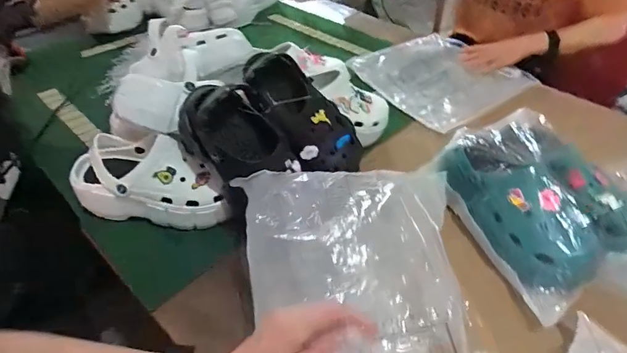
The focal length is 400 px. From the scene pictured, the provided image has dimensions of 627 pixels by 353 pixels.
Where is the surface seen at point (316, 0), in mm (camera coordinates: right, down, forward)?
(8, -535, 1225)

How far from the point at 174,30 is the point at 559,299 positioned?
0.707 m

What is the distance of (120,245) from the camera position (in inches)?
24.59

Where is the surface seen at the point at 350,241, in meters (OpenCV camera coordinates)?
(0.041, 0.073, 0.454)

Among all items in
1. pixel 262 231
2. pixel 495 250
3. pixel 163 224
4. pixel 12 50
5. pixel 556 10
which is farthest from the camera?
pixel 556 10

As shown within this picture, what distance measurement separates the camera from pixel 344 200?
509 mm

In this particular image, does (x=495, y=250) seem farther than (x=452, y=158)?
No

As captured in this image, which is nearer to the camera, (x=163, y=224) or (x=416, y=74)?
(x=163, y=224)

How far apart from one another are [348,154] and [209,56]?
0.918ft

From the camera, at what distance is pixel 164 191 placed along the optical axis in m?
0.564

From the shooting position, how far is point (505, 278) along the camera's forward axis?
20.64 inches

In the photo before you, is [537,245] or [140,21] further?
[140,21]

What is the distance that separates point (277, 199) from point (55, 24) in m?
0.909

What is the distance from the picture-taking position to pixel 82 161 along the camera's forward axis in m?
0.580

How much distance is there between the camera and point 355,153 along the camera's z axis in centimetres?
63.2

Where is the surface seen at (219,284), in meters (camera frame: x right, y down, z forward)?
(-0.129, 0.148, 0.551)

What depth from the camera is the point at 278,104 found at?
560 millimetres

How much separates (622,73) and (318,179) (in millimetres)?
1154

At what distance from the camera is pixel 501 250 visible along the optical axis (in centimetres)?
53.7

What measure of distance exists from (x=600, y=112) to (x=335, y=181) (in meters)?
0.693

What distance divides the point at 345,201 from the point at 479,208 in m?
0.199

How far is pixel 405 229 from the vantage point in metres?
0.491

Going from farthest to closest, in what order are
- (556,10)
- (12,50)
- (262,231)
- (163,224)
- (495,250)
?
(556,10), (12,50), (163,224), (495,250), (262,231)
